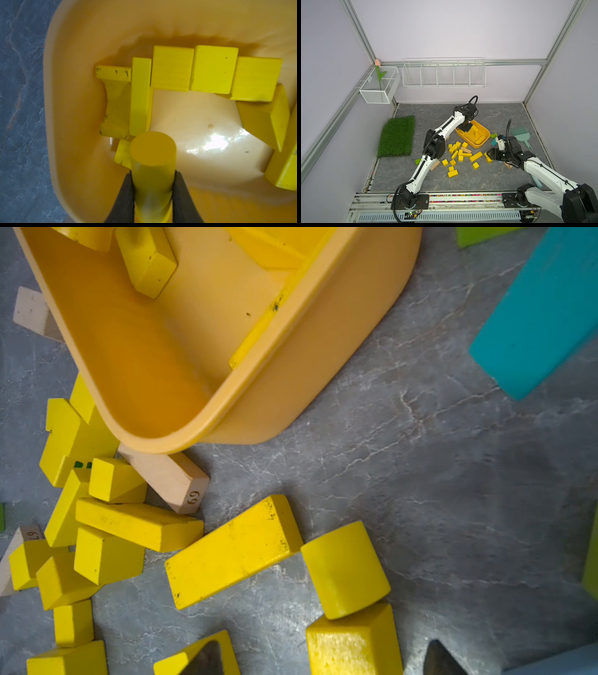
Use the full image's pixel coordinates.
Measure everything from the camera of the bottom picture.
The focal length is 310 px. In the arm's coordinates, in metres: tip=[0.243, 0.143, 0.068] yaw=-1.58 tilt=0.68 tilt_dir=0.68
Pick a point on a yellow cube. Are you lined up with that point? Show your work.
Yellow cube: at (353, 659)
Spot straight below the gripper: (354, 629)
Gap right in the image ~ 0.000 m
Gap up in the image ~ -0.011 m
Image right, in the arm's axes = (cos(yaw), sin(yaw)) = (cos(-1.58), sin(-1.58)) = (-0.009, -1.000)
Image up, in the arm's axes = (-sin(yaw), cos(yaw)) = (1.000, -0.009)
Move = gap right * image right + gap up * image up = 0.000 * (-0.009, -1.000) + (-0.011) * (1.000, -0.009) = (-0.011, 0.000) m
Goal = tip + move = (0.243, 0.143) + (-0.011, 0.000) = (0.232, 0.143) m
Length of the move = sqrt((-0.011)**2 + 0.000**2) = 0.011 m
Lined up (within 0.02 m)? 0.011 < 0.02, so yes
